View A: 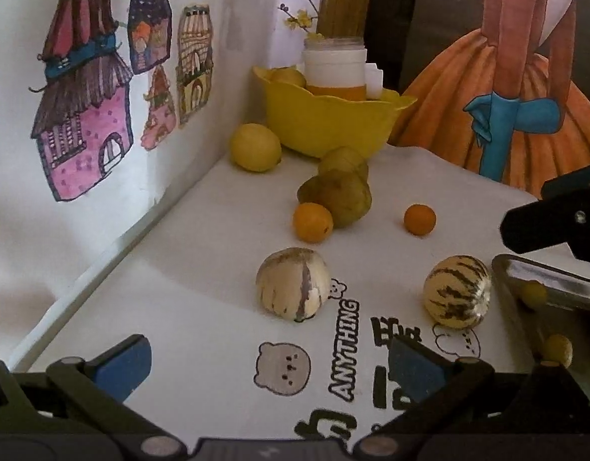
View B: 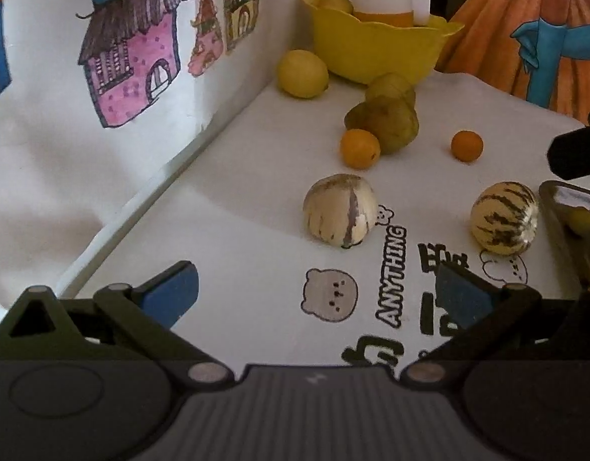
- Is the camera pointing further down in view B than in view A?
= yes
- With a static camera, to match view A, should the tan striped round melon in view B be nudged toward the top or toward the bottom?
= toward the bottom
